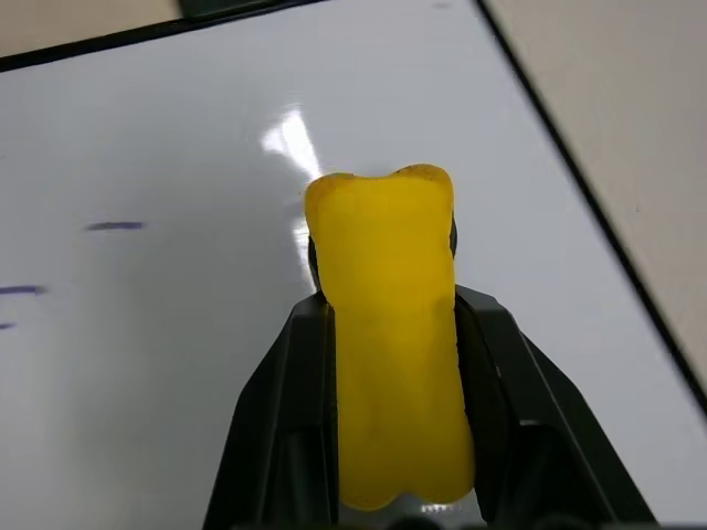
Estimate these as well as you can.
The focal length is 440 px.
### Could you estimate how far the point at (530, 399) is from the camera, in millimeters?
Depth: 65 millimeters.

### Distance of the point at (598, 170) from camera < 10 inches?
Yes

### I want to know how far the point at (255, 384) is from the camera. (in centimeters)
The camera is 7.1 centimeters from the point at (255, 384).

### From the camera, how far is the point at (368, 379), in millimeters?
Around 79 millimeters.

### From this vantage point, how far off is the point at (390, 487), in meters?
About 0.079 meters.

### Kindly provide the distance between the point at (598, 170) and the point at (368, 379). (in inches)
About 4.5 inches.

